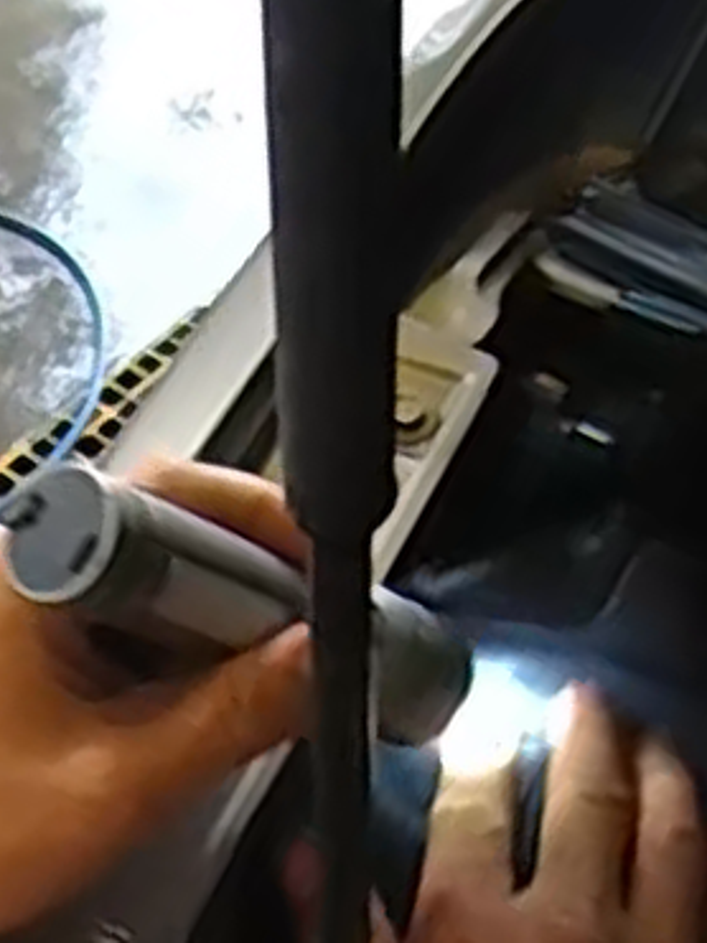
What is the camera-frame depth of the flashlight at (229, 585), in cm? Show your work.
Edges: (0, 510), (459, 705)
Physical size parallel to the image plane ~ 11.6 cm
Apparent size = sqrt((459 - 0)**2 + (705 - 510)**2) = 499 px
Focal length ~ 1670 px
Distance = focal length * physical size / apparent size = 1670 * 11.6 / 499 = 38.8 cm
